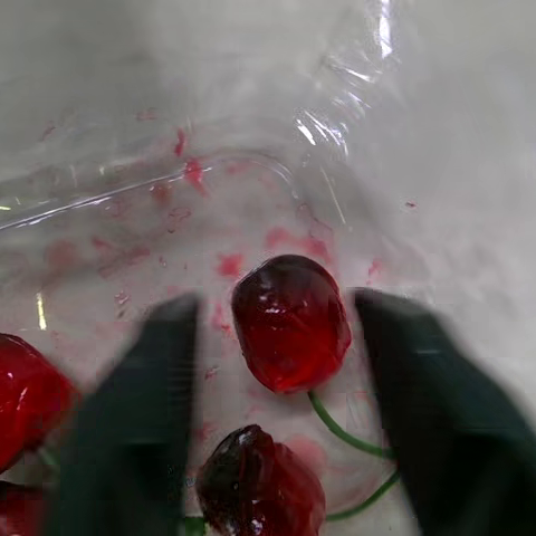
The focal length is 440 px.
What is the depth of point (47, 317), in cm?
11.6
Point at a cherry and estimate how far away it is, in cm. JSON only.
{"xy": [289, 323], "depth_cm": 9.1}
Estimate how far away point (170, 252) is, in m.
0.121
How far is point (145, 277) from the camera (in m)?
0.119
